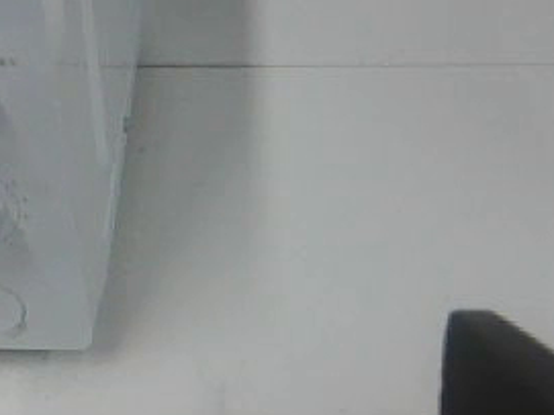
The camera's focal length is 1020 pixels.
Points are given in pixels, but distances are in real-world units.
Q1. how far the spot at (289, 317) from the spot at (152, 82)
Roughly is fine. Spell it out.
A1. Twenty centimetres.

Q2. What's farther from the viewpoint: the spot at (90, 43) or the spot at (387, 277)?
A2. The spot at (387, 277).

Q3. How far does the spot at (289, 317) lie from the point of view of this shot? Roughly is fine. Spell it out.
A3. Fifty centimetres.

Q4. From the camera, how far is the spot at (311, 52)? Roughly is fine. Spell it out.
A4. Sixty-five centimetres.

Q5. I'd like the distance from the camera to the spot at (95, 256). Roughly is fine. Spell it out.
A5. Forty-six centimetres.

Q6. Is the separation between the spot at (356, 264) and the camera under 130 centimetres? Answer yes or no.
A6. Yes.

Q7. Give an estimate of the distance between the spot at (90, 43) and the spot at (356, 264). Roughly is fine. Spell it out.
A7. Eighteen centimetres.

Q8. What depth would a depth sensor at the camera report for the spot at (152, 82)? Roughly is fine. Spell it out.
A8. Sixty-two centimetres.

